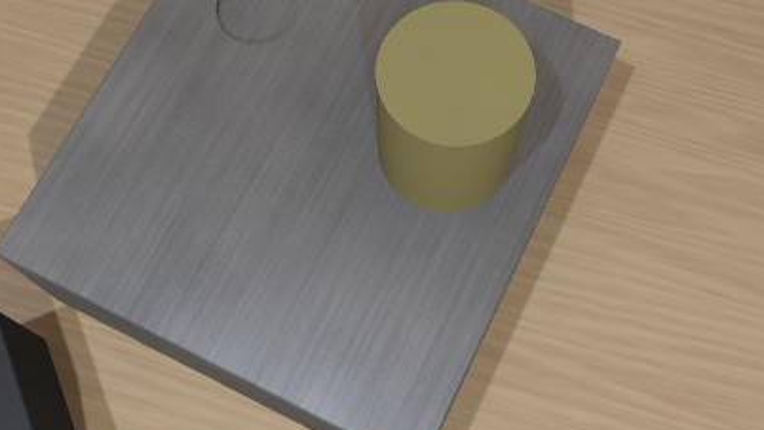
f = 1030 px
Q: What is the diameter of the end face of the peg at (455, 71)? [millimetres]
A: 38
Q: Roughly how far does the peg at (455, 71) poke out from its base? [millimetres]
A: 49
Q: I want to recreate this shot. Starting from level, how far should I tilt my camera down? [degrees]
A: 72
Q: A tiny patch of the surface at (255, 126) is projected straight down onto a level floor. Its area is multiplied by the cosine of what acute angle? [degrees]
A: 0
